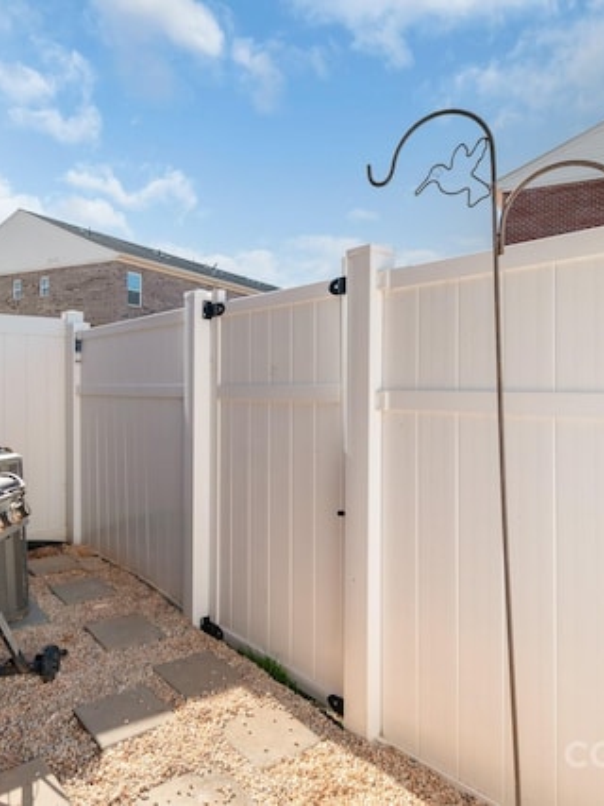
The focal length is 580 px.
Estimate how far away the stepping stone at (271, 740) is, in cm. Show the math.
Endpoints: (224, 727), (319, 741)
True size ≈ 39.8 cm
Size in pixels = √((319 - 224)² + (741 - 727)²) = 96 px
Distance = focal length × true size / size in pixels = 580 × 39.8 / 96 = 240.5 cm
